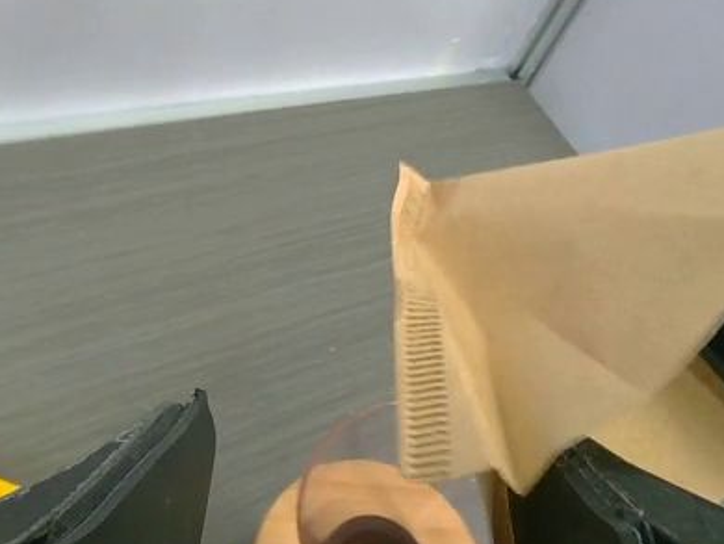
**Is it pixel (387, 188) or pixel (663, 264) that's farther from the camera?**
Pixel (387, 188).

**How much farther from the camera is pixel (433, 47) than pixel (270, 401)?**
Roughly 302 mm.

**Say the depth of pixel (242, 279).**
Roughly 603 mm.

